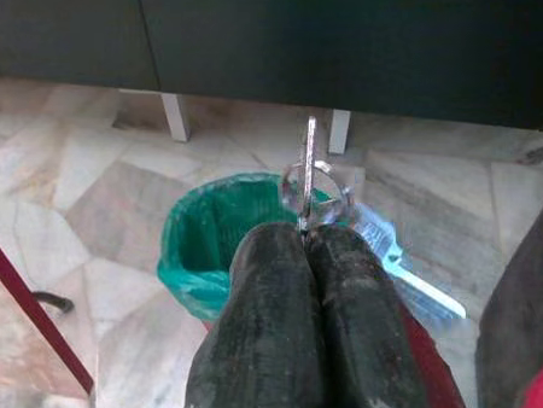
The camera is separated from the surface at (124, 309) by 38in.
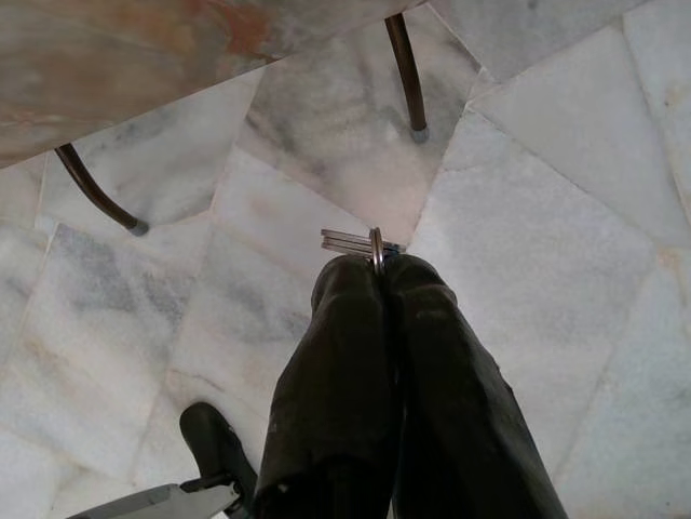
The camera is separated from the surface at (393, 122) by 26in.
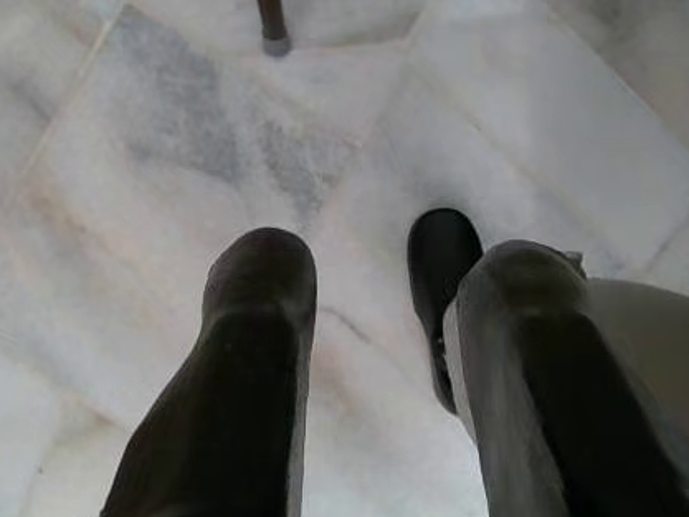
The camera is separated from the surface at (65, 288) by 26in.
